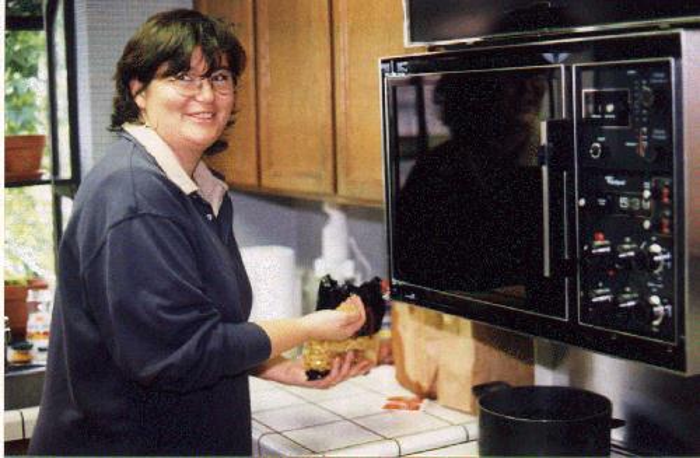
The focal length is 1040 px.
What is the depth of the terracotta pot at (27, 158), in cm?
327.9
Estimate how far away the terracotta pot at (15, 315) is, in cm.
321.3
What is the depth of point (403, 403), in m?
2.301
